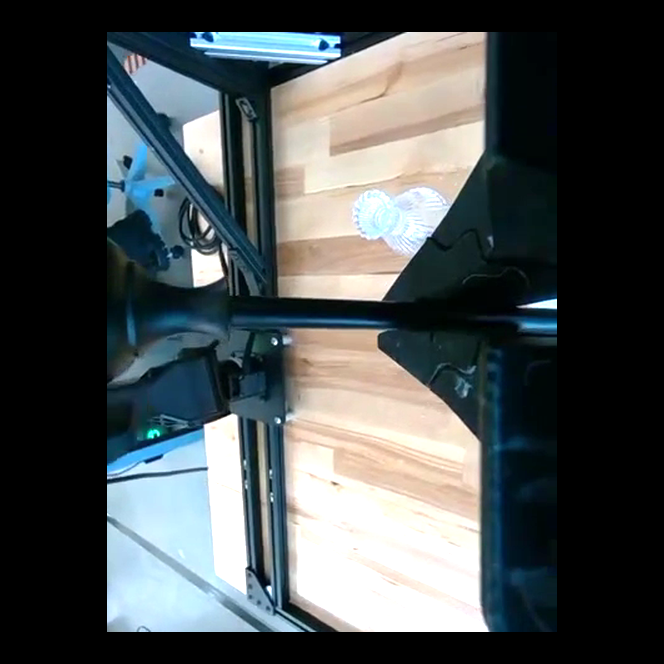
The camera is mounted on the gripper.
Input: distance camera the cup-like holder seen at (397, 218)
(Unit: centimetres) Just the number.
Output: 35.8
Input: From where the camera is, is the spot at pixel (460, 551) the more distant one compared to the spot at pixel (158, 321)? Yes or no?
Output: Yes.
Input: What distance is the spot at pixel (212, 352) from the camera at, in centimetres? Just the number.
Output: 47.8
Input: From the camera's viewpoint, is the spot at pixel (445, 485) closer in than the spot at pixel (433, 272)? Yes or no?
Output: No.
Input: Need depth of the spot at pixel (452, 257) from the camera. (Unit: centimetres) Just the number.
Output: 6.8
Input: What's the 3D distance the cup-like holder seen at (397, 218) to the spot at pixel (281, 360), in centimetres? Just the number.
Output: 24.4
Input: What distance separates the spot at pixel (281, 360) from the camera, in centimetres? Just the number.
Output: 52.2
